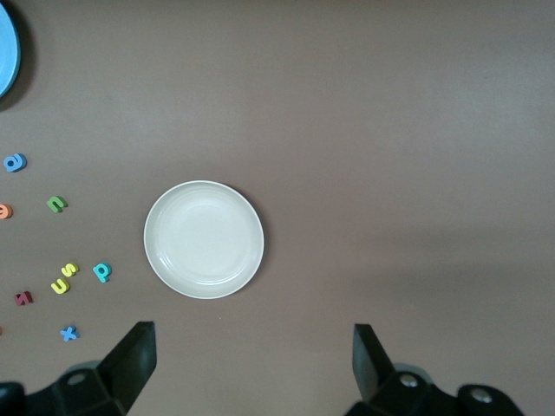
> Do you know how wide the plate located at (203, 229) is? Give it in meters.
0.198 m.
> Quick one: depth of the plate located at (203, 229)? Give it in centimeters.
56.4 cm.
